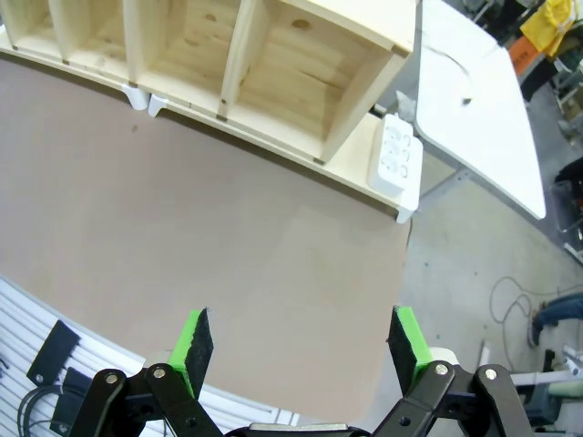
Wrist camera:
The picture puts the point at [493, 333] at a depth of 178 centimetres.
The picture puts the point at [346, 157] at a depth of 61 centimetres.
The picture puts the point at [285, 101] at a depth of 60 centimetres.
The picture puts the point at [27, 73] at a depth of 53 centimetres.
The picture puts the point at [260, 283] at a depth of 53 centimetres.
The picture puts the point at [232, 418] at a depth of 49 centimetres.
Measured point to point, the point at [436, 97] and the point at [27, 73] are 113 centimetres apart.
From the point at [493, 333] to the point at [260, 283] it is 194 centimetres.
